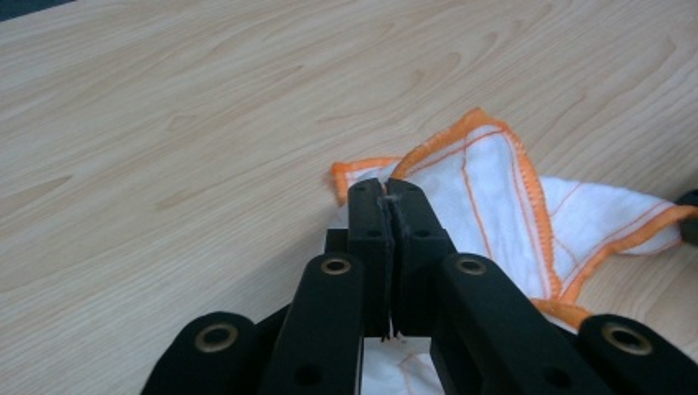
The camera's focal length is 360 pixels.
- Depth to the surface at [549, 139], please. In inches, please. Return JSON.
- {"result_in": 10.0}
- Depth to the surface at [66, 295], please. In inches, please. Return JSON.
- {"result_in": 7.3}
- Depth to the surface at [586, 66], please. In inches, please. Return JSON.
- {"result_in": 11.8}
